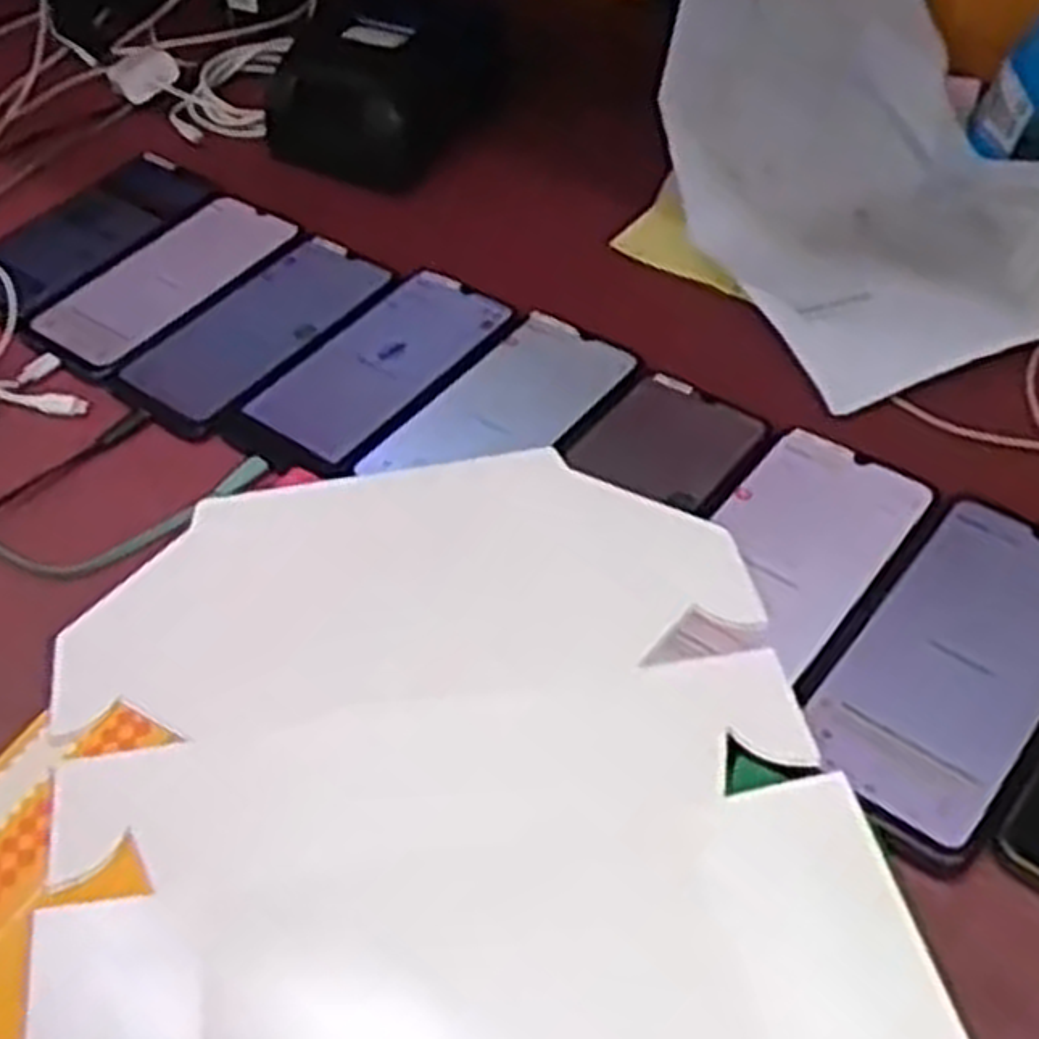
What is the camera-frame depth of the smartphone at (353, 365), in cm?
68.4
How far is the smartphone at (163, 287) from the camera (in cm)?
76.7
